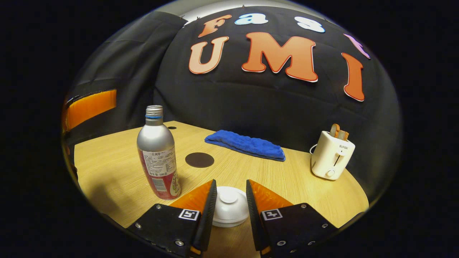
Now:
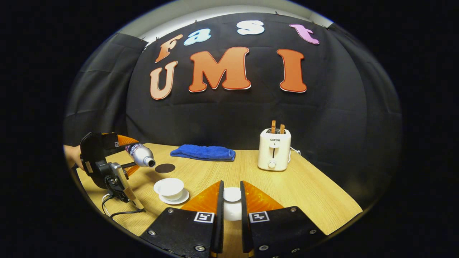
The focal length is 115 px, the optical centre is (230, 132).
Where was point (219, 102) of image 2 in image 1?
[279, 89]
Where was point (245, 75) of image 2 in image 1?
[312, 67]
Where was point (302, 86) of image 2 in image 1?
[361, 94]
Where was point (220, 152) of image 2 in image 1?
[269, 148]
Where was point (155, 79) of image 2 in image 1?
[197, 52]
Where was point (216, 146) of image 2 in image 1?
[261, 139]
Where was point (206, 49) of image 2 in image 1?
[264, 31]
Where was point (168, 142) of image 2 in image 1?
[201, 123]
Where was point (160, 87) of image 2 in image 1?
[203, 61]
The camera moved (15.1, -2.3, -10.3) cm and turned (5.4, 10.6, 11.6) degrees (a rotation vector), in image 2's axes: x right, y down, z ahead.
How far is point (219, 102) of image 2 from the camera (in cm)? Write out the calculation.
Match in image 1: (279, 89)
Lens distortion: too large to triangulate
Depth by eye ~ 62.7 cm
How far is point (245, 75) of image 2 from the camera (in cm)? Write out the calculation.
Match in image 1: (312, 67)
Lens distortion: too large to triangulate
Depth by eye ~ 53.3 cm
